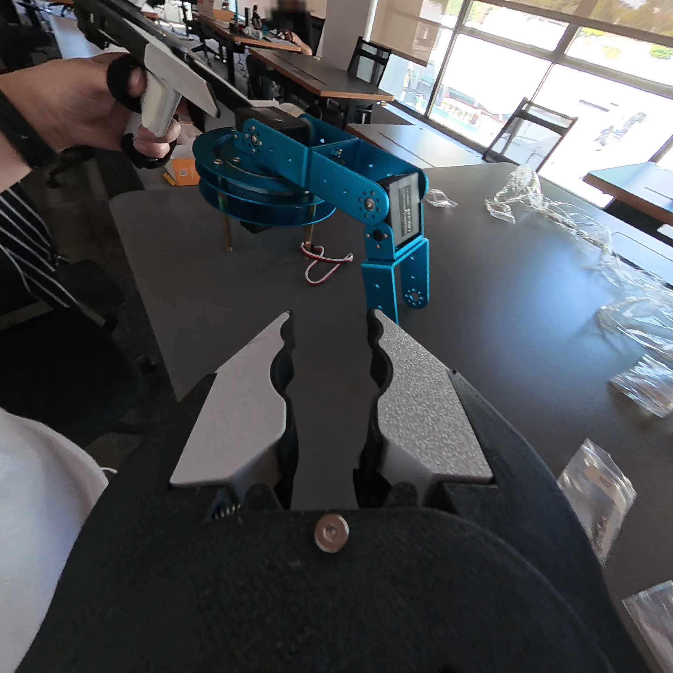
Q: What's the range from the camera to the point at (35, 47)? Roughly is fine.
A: 192 centimetres
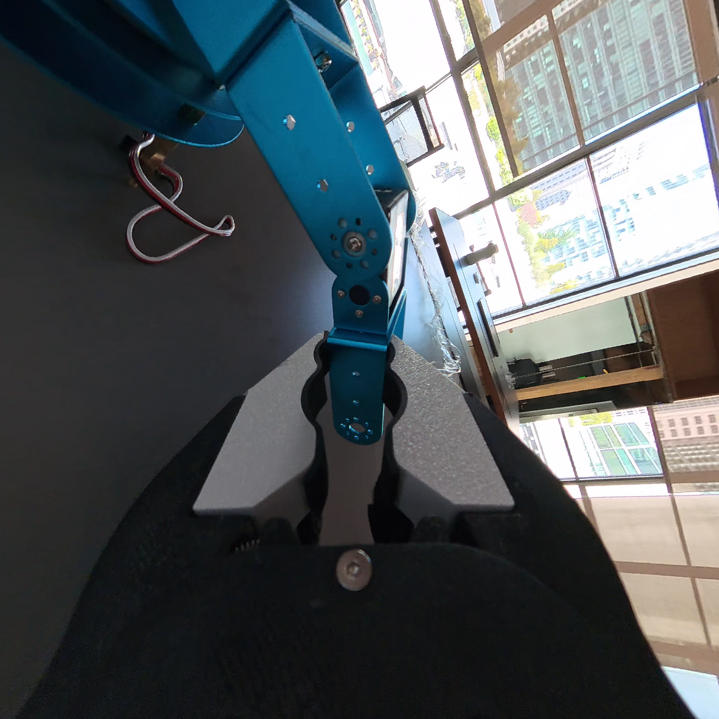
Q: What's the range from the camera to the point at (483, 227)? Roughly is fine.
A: 322 centimetres
